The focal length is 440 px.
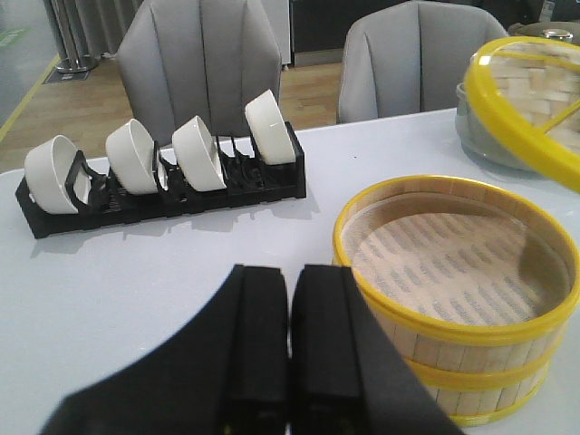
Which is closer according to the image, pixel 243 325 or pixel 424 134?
pixel 243 325

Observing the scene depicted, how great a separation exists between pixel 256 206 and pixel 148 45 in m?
0.908

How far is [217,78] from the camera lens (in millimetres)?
1457

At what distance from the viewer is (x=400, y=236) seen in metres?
0.475

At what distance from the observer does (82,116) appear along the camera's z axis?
3070 millimetres

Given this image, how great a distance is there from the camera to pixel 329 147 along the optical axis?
83.3cm

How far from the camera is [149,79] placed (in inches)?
54.32

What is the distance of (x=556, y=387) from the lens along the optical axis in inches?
16.76

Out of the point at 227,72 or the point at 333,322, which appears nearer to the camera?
the point at 333,322

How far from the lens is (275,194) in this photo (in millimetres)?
689

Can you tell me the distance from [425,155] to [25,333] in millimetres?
652

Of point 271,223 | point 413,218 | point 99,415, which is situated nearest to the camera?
point 99,415

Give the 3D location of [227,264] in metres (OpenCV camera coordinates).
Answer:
(-0.084, 0.088, 0.587)

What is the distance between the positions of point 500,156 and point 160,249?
0.545 meters

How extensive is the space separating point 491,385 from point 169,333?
32.5 cm

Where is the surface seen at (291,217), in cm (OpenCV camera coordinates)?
(0.1, 3.1, 66.3)

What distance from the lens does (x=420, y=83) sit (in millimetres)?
1088

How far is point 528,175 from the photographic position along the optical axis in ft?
2.387

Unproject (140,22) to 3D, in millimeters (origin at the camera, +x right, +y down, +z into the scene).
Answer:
(-455, -533, 1361)

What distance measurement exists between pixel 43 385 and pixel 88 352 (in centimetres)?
4.9

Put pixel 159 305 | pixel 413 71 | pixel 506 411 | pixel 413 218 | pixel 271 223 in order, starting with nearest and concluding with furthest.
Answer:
pixel 506 411 → pixel 413 218 → pixel 159 305 → pixel 271 223 → pixel 413 71

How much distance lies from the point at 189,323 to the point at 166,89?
1456mm

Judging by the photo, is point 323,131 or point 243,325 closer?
point 243,325
